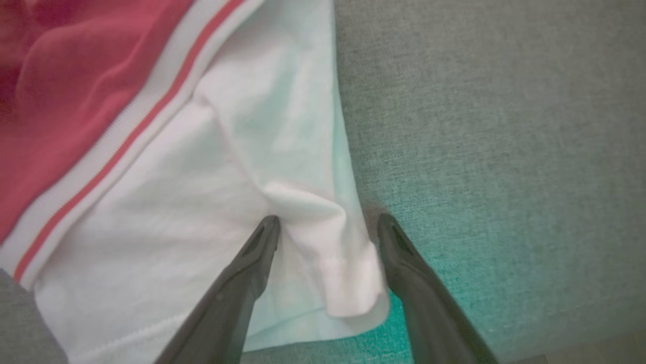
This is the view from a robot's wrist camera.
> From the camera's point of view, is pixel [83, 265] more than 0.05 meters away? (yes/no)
yes
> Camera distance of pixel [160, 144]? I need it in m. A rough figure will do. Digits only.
0.09
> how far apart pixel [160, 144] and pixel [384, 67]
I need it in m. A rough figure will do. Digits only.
0.09
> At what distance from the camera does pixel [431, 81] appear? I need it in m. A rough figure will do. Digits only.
0.10
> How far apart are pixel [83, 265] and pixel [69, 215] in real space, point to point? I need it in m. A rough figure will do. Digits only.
0.02
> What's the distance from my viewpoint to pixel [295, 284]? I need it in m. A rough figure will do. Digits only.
0.10
